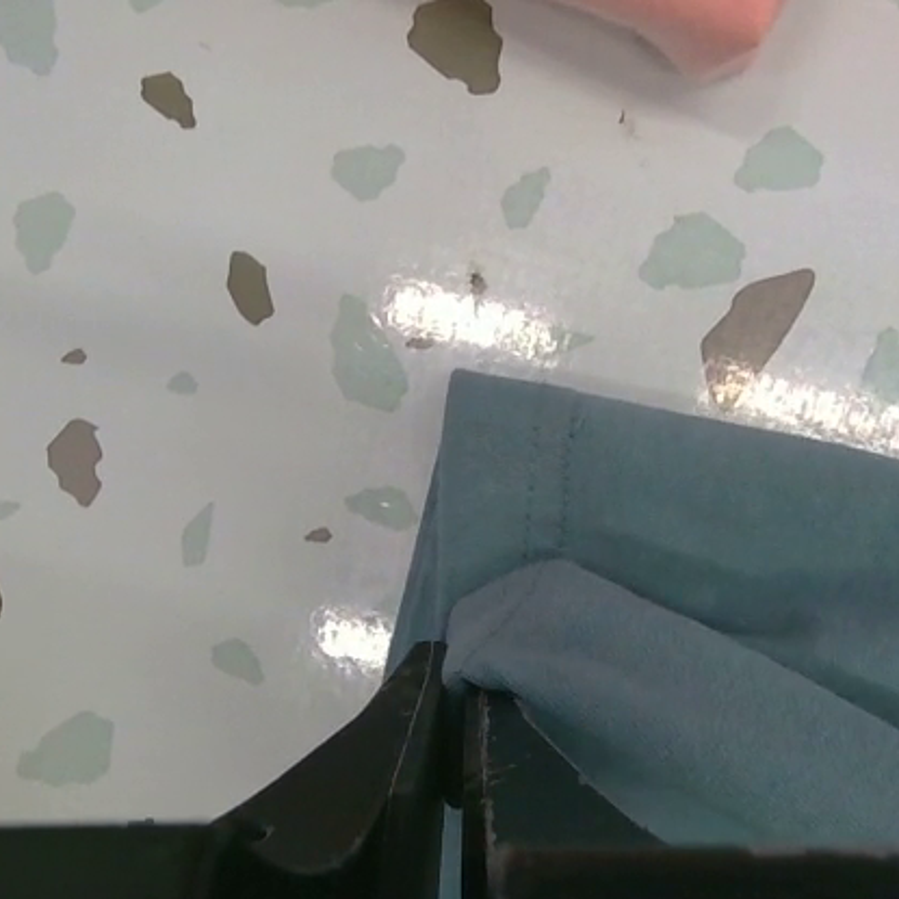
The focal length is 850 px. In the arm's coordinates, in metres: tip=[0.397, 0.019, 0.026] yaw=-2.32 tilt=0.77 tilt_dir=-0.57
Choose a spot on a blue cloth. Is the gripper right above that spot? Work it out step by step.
Blue cloth: at (798, 640)
Going straight down, the gripper lands at: (473, 648)
Error right in the picture ≈ 0.058 m
Error up in the picture ≈ 0.006 m
Picture right, in the arm's axes = (cos(yaw), sin(yaw)) = (cos(-2.32), sin(-2.32)) = (-0.681, -0.732)
Picture up, in the arm's axes = (-sin(yaw), cos(yaw)) = (0.732, -0.681)
Move = error right × picture right + error up × picture up = 0.058 × (-0.681, -0.732) + 0.006 × (0.732, -0.681) = (-0.035, -0.047) m
Goal = tip + move = (0.397, 0.019) + (-0.035, -0.047) = (0.362, -0.028) m
Distance to move = √((-0.035)² + (-0.047)²) = 0.059 m
Lined up (within 0.02 m)? 0.059 ≥ 0.02, so no
